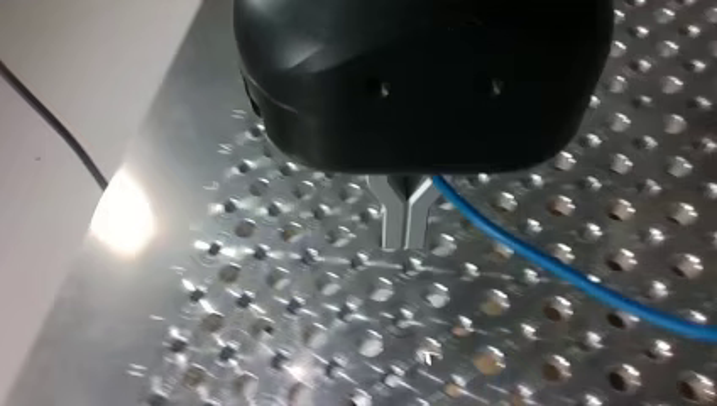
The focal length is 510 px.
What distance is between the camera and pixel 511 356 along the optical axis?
168 mm

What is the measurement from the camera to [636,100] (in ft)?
0.679

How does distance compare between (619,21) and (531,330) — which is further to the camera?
(619,21)

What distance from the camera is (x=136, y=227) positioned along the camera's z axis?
8.71 inches

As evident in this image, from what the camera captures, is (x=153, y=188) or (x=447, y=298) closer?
(x=447, y=298)

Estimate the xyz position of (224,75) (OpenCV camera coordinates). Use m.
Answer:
(-0.070, -0.072, 0.258)

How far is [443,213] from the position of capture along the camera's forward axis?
0.198 m

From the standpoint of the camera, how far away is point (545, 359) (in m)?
0.166

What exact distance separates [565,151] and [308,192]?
104 millimetres

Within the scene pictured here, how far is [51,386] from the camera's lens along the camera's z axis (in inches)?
7.56

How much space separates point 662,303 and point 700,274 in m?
0.017

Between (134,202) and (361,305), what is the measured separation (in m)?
0.116

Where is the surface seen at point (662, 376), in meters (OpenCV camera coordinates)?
(0.091, 0.048, 0.157)

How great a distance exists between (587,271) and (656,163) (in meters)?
0.053

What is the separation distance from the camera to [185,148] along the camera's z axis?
0.784 feet

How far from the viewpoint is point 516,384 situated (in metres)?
0.163
